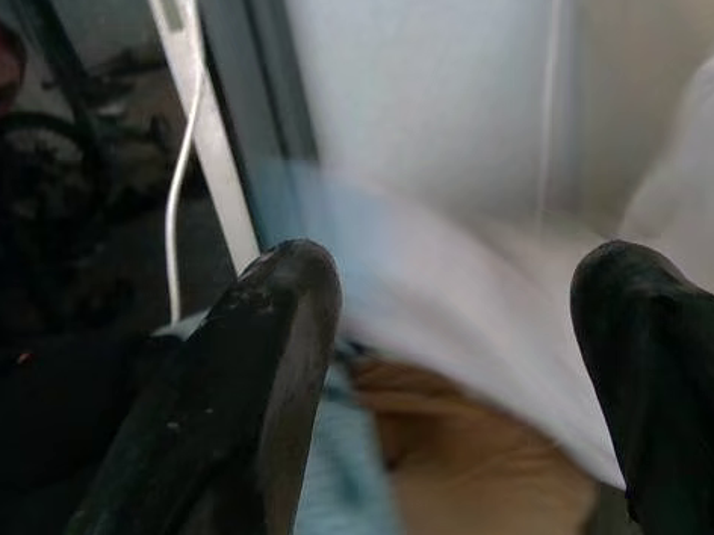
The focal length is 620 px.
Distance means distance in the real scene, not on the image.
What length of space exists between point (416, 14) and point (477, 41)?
0.241 ft

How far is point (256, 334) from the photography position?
7.1 cm

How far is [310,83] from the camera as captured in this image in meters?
0.706

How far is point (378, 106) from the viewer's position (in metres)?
0.737

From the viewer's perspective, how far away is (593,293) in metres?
0.090

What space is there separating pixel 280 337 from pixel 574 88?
0.679m

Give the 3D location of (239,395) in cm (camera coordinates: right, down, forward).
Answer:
(-1.2, 1.3, 6.4)

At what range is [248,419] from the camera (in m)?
0.062

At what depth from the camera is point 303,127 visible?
0.728 m

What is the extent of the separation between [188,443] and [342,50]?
0.679m

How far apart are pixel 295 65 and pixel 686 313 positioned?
655mm

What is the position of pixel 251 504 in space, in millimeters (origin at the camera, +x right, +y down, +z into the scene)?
(-10, 24, 64)

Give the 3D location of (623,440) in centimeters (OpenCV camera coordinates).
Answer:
(3.5, 2.3, 7.8)

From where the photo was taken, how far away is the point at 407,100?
0.724 meters

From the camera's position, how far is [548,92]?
0.677 m

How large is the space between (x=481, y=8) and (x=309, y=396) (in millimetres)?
650

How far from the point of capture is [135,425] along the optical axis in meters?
0.065

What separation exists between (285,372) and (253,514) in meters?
0.014
